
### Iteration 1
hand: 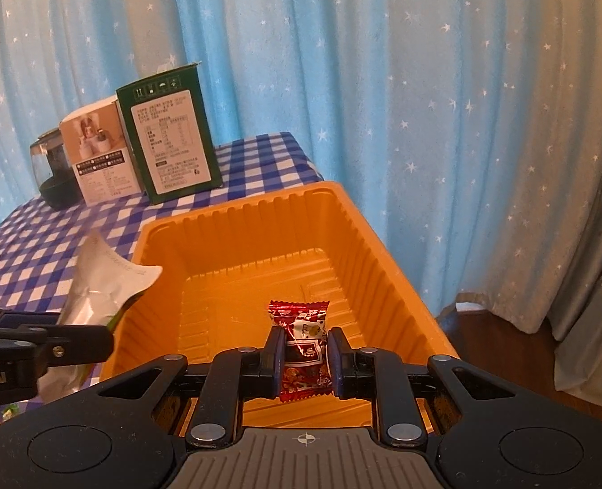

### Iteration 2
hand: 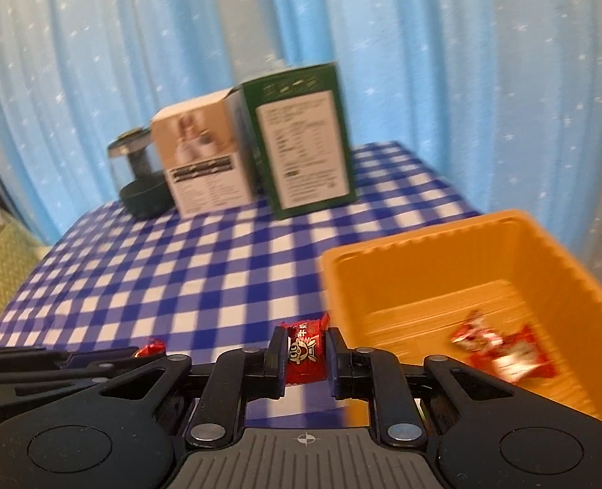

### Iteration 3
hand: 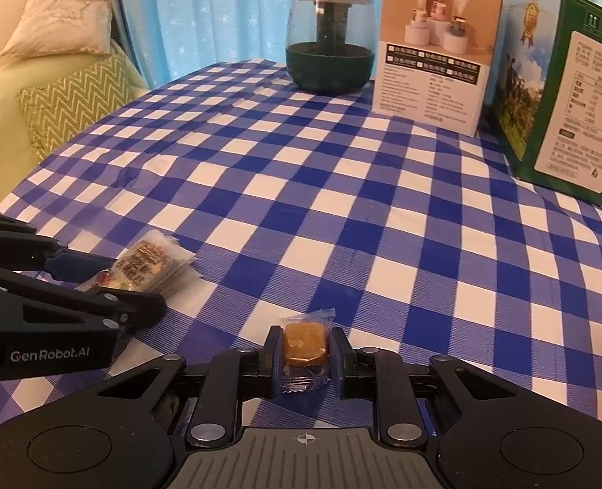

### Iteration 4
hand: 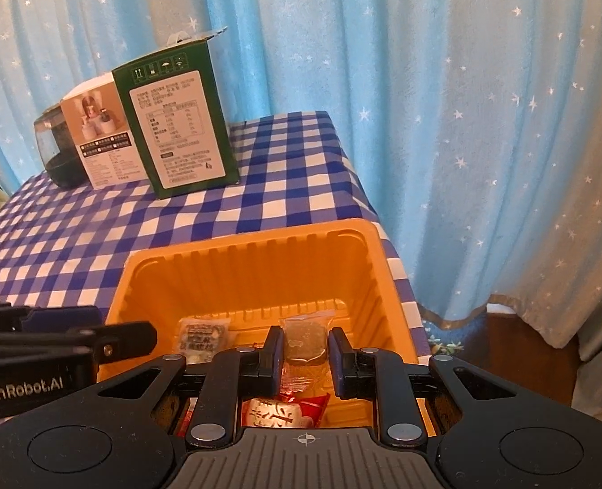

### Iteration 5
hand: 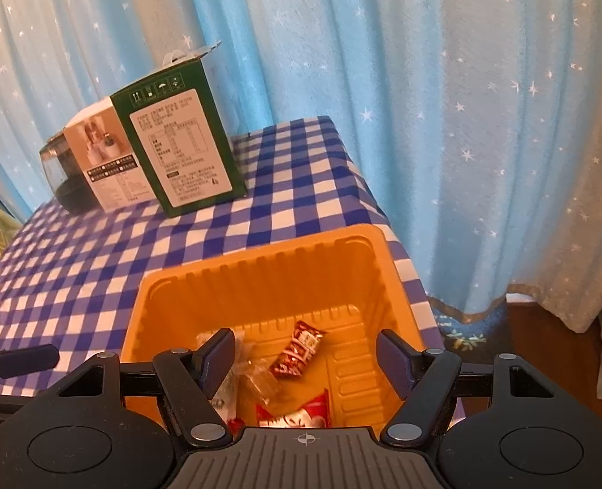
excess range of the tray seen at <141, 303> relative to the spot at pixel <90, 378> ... 18.5 cm.
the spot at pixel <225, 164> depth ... 42.6 cm.
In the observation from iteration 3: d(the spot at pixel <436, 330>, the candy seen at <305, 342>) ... 8.6 cm.
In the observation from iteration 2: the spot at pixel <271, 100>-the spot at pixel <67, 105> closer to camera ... The spot at pixel <271, 100>.
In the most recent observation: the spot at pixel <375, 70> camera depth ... 61.7 cm.
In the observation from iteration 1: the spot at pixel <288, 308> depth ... 14.9 cm.
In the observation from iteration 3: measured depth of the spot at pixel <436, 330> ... 17.2 cm.
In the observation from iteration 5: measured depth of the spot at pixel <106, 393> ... 6.3 cm.
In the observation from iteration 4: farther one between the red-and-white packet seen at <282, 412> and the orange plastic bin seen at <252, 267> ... The orange plastic bin.
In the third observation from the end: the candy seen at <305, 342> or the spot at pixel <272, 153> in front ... The candy seen at <305, 342>.
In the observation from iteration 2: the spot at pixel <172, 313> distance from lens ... 36.1 cm.
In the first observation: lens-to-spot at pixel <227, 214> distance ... 33.7 cm.
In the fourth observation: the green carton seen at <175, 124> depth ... 38.4 cm.
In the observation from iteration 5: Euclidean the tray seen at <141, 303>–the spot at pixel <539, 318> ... 123.0 cm.
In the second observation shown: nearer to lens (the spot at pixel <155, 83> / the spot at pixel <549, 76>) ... The spot at pixel <549, 76>.
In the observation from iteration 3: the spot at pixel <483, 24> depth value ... 26.1 cm.
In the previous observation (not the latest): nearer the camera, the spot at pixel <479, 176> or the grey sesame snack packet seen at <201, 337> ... The grey sesame snack packet seen at <201, 337>.
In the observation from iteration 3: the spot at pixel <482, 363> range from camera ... 15.5 cm.
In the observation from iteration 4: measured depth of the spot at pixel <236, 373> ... 8.0 cm.
